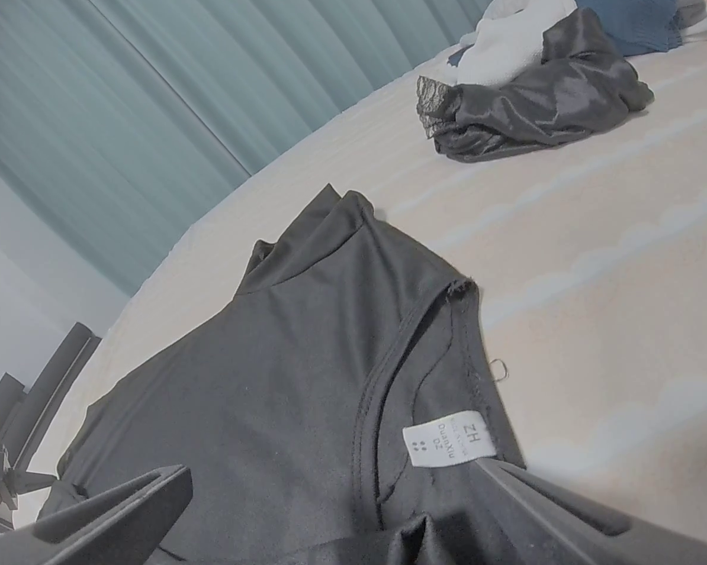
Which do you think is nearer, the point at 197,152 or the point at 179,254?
the point at 179,254

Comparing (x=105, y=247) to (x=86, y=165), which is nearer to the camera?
(x=86, y=165)

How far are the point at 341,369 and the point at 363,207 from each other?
0.152m

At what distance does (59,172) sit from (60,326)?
1.117 metres

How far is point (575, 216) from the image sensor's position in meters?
0.160

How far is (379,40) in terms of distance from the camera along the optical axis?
1.173 m

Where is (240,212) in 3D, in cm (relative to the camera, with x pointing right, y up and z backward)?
(-29.8, 19.0, -78.0)

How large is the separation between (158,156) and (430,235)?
1.819m

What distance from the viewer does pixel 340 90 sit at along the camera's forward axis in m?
1.306

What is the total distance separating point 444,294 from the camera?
16.6cm

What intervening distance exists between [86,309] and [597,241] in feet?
9.054

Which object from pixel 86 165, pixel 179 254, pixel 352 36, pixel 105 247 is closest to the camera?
pixel 179 254

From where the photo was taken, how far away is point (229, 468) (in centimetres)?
15.9

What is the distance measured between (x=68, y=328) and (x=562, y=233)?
8.964 ft

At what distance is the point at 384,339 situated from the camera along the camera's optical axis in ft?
0.561

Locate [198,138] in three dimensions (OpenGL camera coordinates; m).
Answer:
(-0.793, 0.774, -1.425)

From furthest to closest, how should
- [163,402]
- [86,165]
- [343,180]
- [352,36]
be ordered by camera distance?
[86,165]
[352,36]
[343,180]
[163,402]

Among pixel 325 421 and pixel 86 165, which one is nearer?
pixel 325 421

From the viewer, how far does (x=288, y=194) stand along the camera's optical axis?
1.900 ft

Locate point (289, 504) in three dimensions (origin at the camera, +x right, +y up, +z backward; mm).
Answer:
(-29, -106, -122)

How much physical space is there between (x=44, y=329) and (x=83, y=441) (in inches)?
86.39

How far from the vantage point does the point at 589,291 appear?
0.125 meters

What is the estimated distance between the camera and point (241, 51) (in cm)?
117.7
